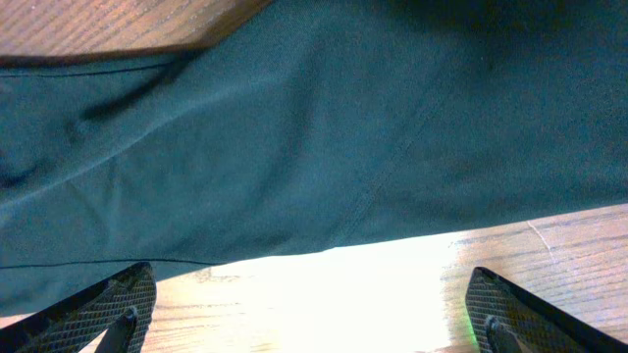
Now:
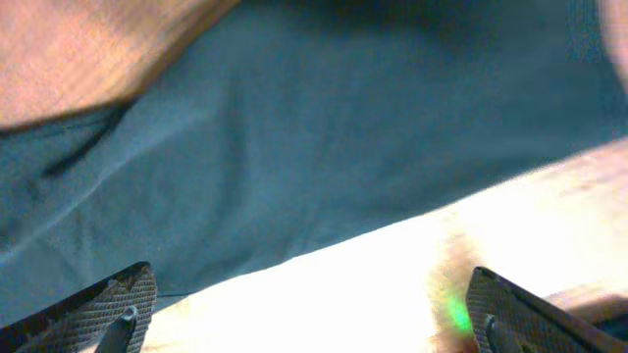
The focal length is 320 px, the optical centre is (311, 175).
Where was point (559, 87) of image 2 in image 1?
out of view
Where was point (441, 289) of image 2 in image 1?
hidden
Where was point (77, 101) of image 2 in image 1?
[132, 40]
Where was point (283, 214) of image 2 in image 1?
[333, 200]
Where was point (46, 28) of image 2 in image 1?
out of view
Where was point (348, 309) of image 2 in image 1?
[374, 305]
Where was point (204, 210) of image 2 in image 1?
[249, 181]
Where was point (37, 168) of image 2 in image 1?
[79, 107]
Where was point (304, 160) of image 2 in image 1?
[371, 147]
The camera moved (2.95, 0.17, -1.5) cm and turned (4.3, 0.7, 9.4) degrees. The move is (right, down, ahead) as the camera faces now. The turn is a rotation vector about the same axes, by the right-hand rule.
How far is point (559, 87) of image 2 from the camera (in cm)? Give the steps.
In image 1: out of view, so can't triangulate
Depth by eye ~ 14.7 cm
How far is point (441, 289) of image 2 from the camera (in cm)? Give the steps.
In image 1: hidden, so can't triangulate
Depth by eye ~ 21.1 cm
